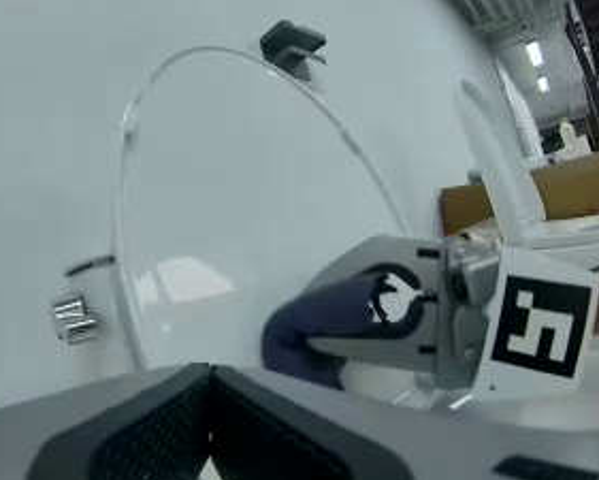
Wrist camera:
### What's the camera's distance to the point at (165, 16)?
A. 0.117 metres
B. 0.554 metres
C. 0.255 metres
B

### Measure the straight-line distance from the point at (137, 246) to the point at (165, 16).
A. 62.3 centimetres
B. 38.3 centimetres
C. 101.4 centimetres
A

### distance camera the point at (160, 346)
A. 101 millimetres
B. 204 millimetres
B

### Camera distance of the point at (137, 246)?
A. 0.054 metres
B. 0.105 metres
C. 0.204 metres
C

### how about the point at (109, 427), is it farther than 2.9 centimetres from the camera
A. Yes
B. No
A

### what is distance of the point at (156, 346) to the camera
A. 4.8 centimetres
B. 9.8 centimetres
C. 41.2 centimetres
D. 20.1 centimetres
D

